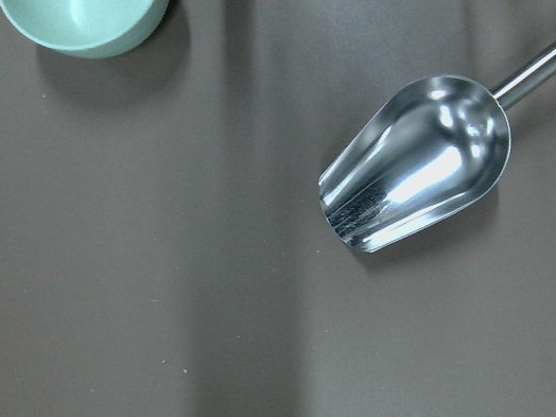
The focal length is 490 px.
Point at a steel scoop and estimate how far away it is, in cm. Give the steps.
Location: (432, 151)
Edges: (428, 77), (507, 156)
Apparent span = sqrt((507 - 428)^2 + (156 - 77)^2) = 112 px
Physical span: about 7.9 cm
Distance from the camera = focal length * physical span / apparent span = 490 * 7.9 / 112 = 34.6 cm
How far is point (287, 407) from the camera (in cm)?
38.3
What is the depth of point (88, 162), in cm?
40.6
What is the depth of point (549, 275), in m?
0.37
